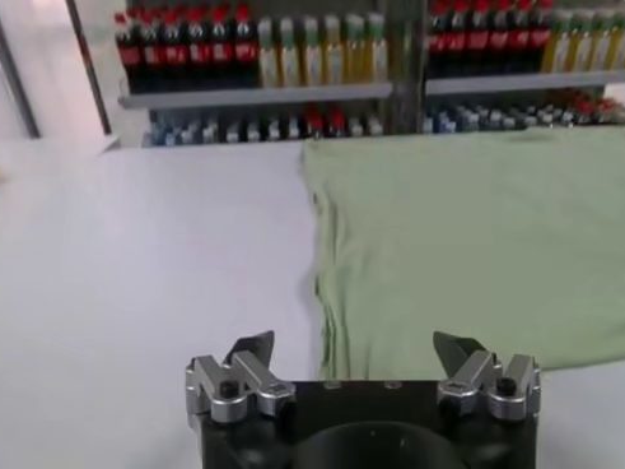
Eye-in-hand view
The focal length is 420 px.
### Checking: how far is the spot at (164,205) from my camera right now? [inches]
18.7 in.

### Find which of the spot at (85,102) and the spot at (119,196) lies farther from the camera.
The spot at (85,102).

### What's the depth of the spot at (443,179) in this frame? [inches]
19.6 in.

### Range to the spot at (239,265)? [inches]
14.4 in.

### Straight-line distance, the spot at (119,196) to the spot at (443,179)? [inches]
15.2 in.

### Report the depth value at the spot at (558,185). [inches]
18.5 in.

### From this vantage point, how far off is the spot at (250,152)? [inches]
24.4 in.

